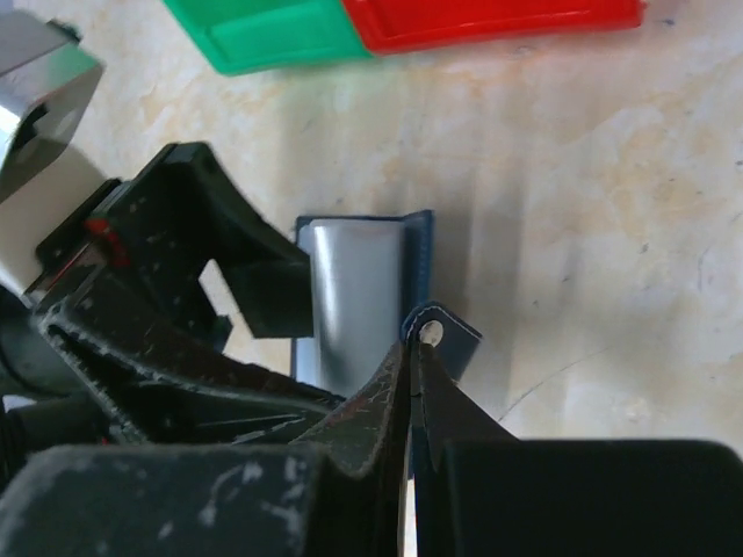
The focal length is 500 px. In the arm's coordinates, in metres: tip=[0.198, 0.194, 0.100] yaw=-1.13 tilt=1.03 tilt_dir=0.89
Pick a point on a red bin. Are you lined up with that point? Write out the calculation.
Red bin: at (401, 26)
Where the gripper would land if lowered vertically: (536, 330)
Error right in the image ≈ -0.041 m
Error up in the image ≈ 0.129 m
Image right, in the arm's axes = (cos(yaw), sin(yaw)) = (cos(-1.13), sin(-1.13)) = (0.427, -0.904)
Image up, in the arm's axes = (-sin(yaw), cos(yaw)) = (0.904, 0.427)
Move = error right × image right + error up × image up = -0.041 × (0.427, -0.904) + 0.129 × (0.904, 0.427) = (0.099, 0.092) m
Target = tip + move = (0.198, 0.194) + (0.099, 0.092) = (0.297, 0.286) m
Length of the move = √(0.099² + 0.092²) = 0.135 m
Lined up (within 0.02 m)? 0.135 ≥ 0.02, so no
